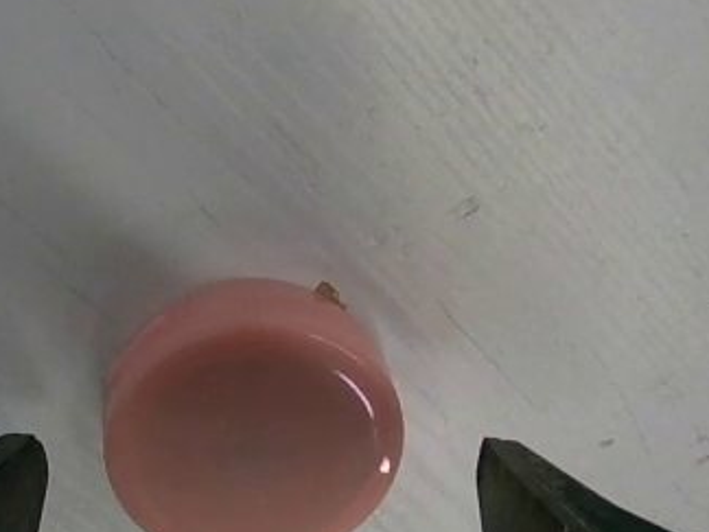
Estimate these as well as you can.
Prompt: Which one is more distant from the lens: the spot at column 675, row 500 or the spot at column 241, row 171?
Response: the spot at column 675, row 500

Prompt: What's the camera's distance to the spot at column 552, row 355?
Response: 175 mm

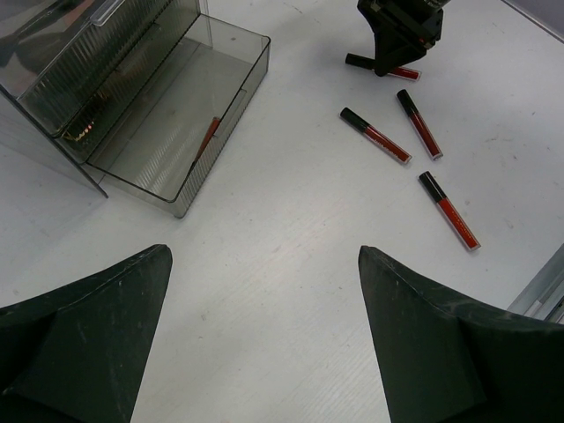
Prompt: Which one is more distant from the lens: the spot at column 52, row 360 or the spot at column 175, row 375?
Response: the spot at column 175, row 375

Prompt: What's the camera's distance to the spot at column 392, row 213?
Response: 401 mm

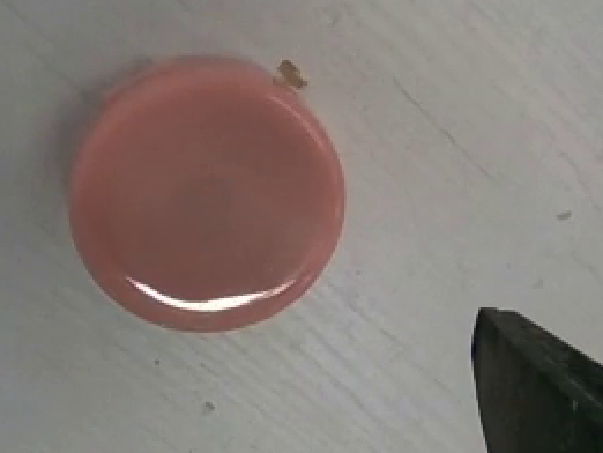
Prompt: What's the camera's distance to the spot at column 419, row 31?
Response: 188 mm

